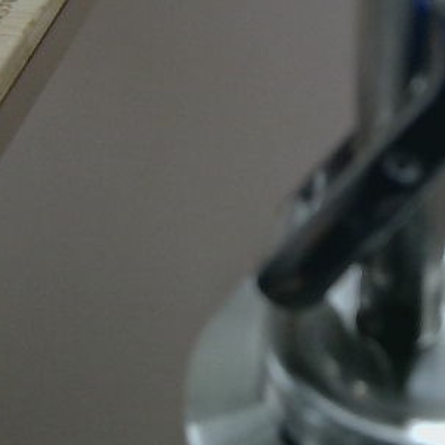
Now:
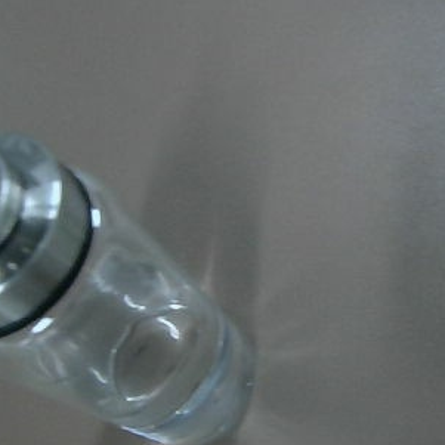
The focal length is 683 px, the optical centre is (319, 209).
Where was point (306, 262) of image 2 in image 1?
out of view
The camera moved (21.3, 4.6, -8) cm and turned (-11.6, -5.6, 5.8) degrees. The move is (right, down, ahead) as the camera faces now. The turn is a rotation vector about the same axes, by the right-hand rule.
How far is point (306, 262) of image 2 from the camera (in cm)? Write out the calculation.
Match in image 1: out of view, so can't triangulate
Depth by eye ≈ 32.3 cm
